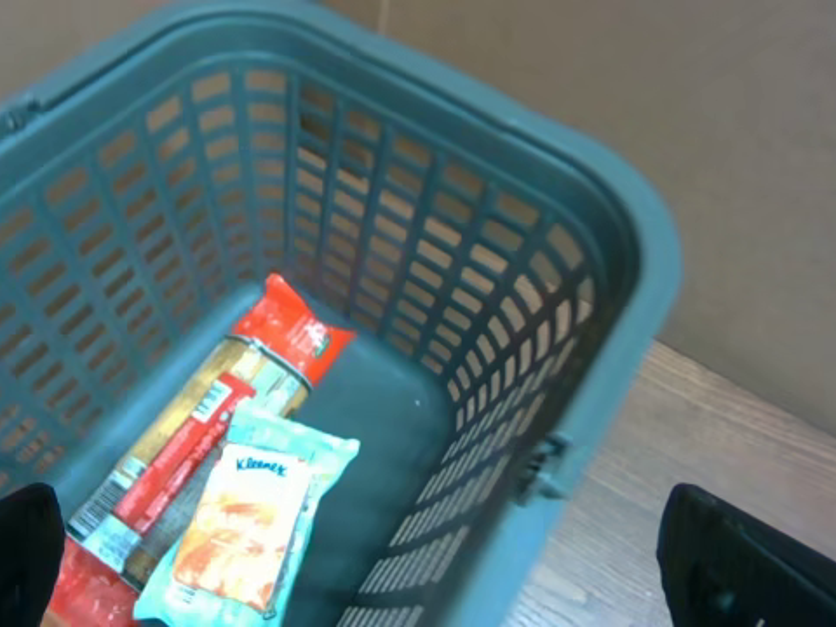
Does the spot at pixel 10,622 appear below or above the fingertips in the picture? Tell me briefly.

The spot at pixel 10,622 appears below the fingertips in the picture.

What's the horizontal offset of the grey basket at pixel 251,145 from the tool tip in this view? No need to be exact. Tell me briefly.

7 cm left or so.

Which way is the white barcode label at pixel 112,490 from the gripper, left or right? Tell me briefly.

Left, no doubt.

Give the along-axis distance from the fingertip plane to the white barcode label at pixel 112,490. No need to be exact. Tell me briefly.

23 cm from the fingertips.

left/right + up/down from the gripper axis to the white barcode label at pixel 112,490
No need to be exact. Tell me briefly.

Move 17 cm left and 21 cm down.

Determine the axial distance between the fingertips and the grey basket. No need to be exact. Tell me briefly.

Approximately 33 cm.

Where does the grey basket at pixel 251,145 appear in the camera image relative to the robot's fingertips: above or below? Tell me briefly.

In the camera image, the grey basket at pixel 251,145 is above the robot's fingertips.

